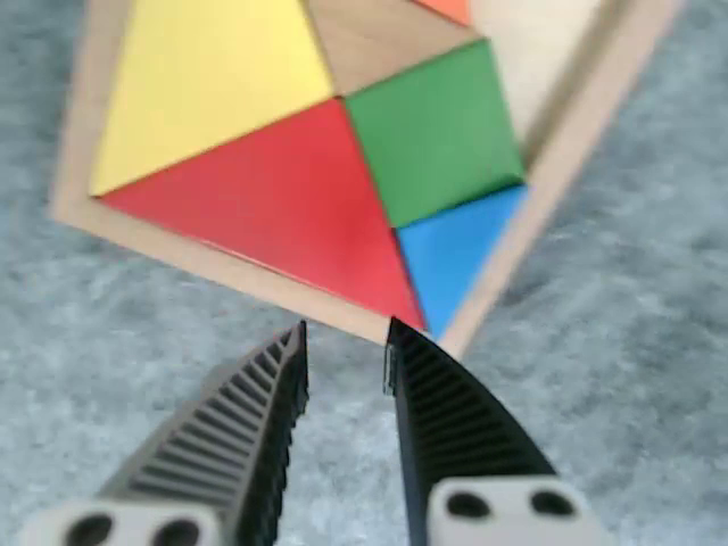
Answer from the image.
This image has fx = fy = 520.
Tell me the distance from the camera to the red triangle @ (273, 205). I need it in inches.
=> Around 5.3 inches.
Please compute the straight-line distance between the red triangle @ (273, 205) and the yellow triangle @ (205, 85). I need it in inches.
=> Around 1.3 inches.
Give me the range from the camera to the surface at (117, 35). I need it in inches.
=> Around 4.8 inches.
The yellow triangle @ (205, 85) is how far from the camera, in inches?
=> Around 4.8 inches.
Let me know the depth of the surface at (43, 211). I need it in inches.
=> Around 5.8 inches.
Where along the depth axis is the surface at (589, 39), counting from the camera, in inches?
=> Around 4.9 inches.
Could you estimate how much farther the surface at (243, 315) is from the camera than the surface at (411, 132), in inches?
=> Around 1.4 inches.
